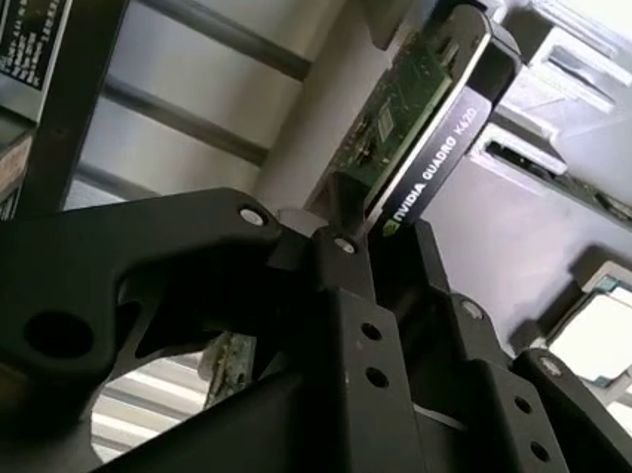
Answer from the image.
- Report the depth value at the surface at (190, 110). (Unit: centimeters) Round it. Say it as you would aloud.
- twenty-three centimetres
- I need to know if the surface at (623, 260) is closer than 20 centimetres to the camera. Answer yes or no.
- no
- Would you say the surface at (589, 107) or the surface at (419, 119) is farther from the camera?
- the surface at (589, 107)
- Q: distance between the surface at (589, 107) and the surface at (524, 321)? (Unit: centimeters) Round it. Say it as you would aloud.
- ten centimetres
